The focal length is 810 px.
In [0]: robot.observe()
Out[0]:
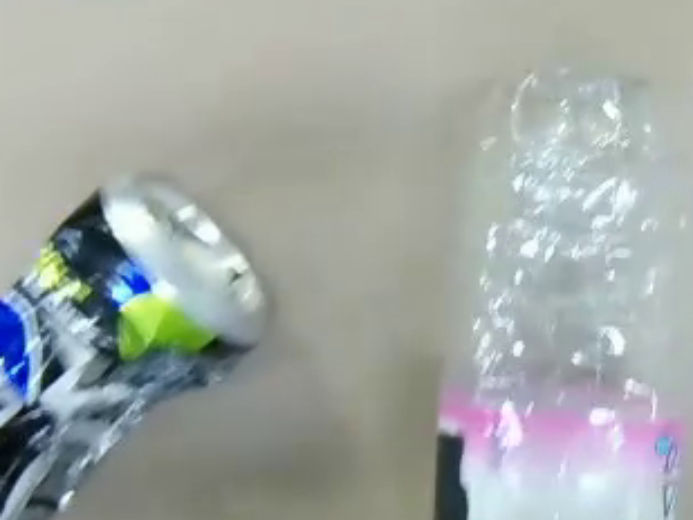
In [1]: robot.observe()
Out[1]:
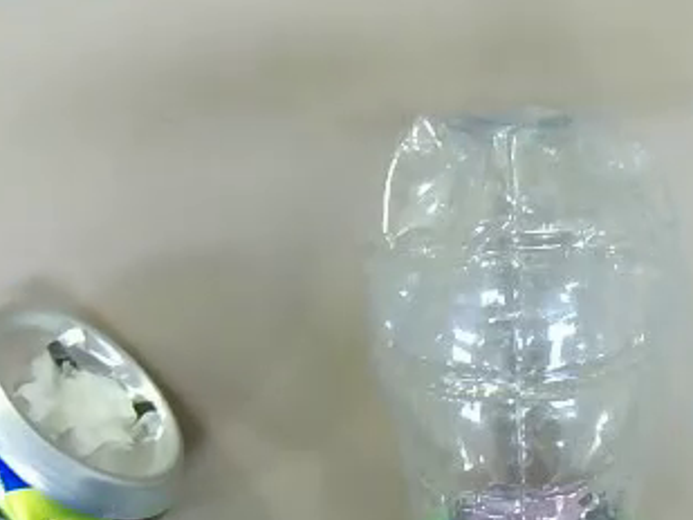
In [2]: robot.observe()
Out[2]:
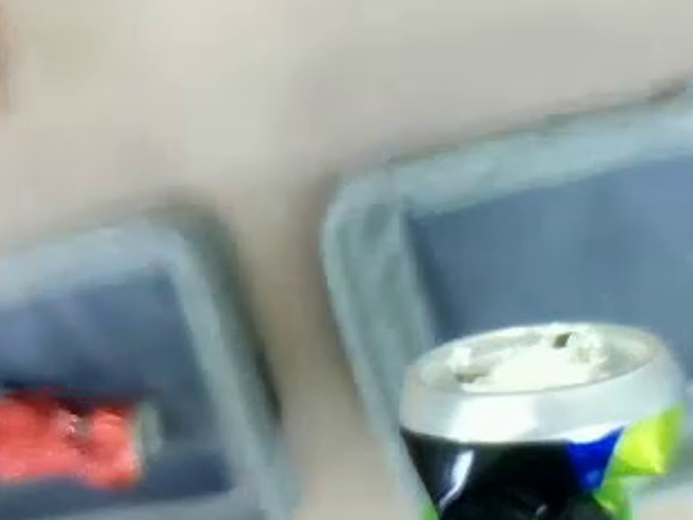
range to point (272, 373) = 20.2 in.
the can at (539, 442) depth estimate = 4.5 in.
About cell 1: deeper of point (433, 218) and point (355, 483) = Point (355, 483).
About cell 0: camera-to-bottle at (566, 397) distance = 6.4 in.
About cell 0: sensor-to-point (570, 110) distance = 6.6 in.
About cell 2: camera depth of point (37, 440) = 19.0 in.
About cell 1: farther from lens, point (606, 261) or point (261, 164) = Point (261, 164).
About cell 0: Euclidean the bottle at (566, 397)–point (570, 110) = 2.4 in.
